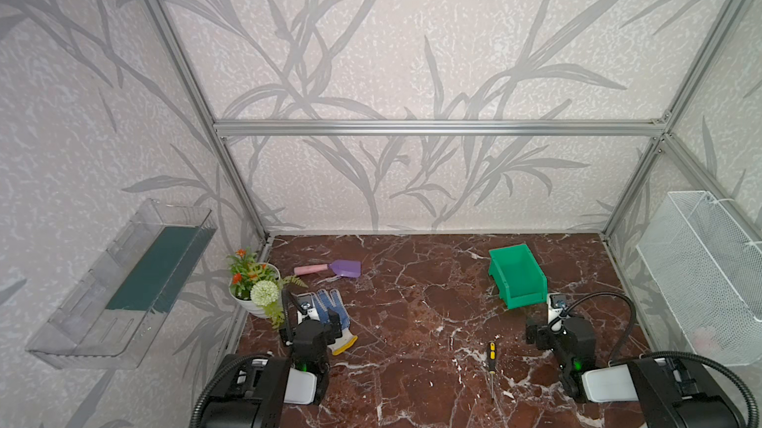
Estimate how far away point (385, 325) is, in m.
1.012
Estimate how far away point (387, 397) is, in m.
0.880
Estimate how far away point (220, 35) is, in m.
0.807
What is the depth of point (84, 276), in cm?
61.9
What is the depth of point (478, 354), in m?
0.956
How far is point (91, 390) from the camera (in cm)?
63.5
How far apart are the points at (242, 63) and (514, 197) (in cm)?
83.1
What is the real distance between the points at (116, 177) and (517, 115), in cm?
90.8
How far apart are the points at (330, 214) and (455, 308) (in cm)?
52.5
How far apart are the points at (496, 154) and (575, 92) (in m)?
0.247
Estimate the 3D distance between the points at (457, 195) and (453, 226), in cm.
12.7
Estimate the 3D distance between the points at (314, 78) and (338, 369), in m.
0.727
